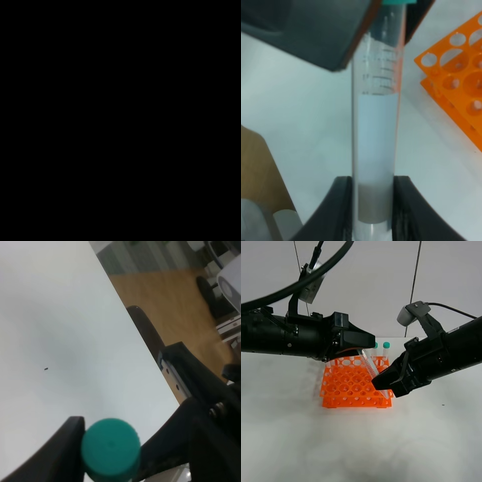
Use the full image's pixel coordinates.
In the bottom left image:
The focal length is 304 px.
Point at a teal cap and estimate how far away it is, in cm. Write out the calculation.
Pixel: (111, 446)
Edge pixels: (80, 449), (140, 449)
Apparent size = 140 - 80 = 60 px
Physical size ~ 2.1 cm
Depth = focal length * physical size / apparent size = 304 * 2.1 / 60 = 10.6 cm
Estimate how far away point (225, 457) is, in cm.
8.8
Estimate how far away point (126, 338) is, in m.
0.609
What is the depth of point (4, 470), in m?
0.339
